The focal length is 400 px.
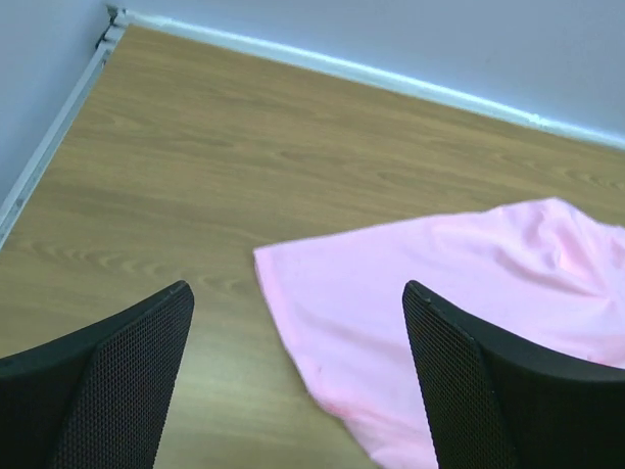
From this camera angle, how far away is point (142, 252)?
1.293ft

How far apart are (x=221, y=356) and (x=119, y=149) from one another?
0.25m

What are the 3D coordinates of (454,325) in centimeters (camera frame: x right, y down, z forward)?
(3.5, 2.3, 9.8)

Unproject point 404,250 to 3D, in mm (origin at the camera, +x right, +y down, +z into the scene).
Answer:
(101, 18, 437)

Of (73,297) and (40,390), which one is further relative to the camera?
(73,297)

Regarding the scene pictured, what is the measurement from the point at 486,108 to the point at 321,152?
0.26 m

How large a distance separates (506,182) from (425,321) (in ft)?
1.45

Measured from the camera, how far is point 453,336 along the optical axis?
0.323 feet

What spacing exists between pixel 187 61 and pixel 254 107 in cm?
11.0

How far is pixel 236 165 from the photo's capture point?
454mm

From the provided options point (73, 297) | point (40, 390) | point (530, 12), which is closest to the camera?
point (40, 390)

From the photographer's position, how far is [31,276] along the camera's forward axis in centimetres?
36.9

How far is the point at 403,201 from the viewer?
466 mm

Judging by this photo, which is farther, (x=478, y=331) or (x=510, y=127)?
(x=510, y=127)

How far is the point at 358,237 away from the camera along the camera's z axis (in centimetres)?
43.6

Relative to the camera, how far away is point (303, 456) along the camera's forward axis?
1.112ft

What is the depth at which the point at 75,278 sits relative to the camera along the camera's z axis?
37.4 cm

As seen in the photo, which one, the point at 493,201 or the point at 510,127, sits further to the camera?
the point at 510,127

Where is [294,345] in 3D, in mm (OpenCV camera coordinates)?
(-17, 105, 376)

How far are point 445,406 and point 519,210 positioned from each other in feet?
1.38

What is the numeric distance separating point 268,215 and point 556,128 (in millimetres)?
430

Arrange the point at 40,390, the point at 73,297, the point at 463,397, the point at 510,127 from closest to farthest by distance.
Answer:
the point at 40,390 < the point at 463,397 < the point at 73,297 < the point at 510,127

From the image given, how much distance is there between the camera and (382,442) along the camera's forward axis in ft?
1.15
